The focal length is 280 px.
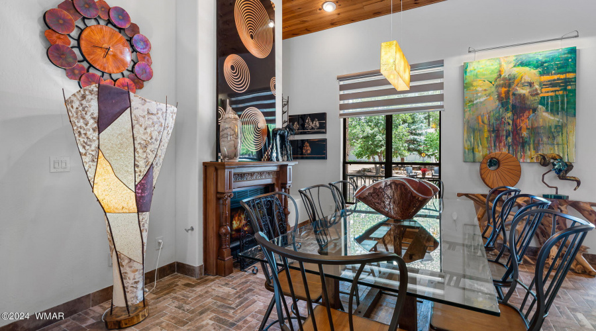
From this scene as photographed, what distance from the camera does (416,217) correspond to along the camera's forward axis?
2.22 m

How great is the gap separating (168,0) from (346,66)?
8.55 feet

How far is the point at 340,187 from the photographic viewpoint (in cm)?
448

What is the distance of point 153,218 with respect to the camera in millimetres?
2637

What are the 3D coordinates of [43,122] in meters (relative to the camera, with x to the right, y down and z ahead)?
(-1.75, -0.29, 1.95)

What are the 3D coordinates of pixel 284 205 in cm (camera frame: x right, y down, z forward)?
(-17, 51, 359)

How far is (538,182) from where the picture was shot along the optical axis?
3.27m

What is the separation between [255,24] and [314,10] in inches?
45.8

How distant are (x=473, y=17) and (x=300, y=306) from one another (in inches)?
156

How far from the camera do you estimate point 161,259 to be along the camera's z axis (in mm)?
2709

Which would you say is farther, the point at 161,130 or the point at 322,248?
the point at 161,130

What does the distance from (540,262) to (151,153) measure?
216 cm

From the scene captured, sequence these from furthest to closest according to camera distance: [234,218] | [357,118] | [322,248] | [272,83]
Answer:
[357,118] > [272,83] > [234,218] > [322,248]

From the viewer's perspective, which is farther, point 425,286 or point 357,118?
point 357,118

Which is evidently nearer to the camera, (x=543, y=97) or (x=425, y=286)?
(x=425, y=286)

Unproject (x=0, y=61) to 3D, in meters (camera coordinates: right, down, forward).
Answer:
(-1.85, -0.65, 1.77)

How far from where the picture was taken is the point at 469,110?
3561 millimetres

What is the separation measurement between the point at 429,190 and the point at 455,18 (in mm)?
3055

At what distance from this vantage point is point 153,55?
2645mm

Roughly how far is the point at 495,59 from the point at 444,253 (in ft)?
10.3

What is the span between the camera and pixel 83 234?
2148mm

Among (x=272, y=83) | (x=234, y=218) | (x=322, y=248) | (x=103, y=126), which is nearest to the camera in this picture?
(x=322, y=248)

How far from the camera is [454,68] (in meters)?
3.69
